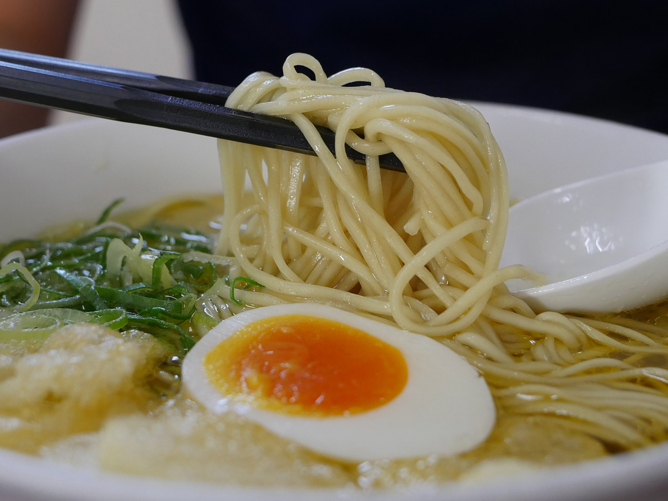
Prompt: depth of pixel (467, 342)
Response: Somewhere near 0.165 metres.

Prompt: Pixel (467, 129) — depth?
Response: 0.167 metres or so.

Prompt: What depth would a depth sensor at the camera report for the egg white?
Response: I'd estimate 0.137 metres.

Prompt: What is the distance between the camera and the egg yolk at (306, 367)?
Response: 0.146 metres from the camera.

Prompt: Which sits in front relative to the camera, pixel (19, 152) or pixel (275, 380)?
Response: Pixel (275, 380), by the look of it.

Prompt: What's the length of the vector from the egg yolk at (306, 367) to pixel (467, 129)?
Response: Approximately 0.059 metres.

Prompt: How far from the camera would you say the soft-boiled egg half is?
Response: Approximately 0.144 metres.

